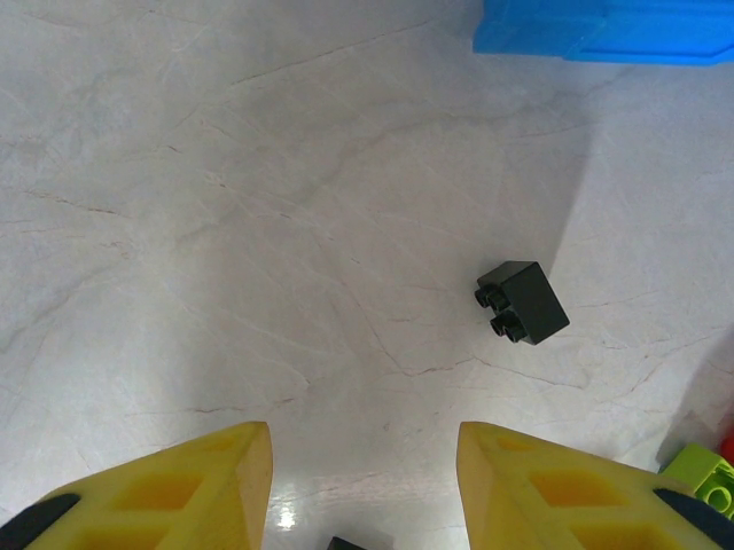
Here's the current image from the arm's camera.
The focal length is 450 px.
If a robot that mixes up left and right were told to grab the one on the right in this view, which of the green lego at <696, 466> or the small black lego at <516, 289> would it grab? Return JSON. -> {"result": "the small black lego"}
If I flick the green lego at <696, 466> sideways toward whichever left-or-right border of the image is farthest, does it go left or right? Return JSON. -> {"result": "left"}
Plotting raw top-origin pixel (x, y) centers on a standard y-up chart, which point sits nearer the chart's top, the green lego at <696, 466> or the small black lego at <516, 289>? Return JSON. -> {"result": "the green lego"}
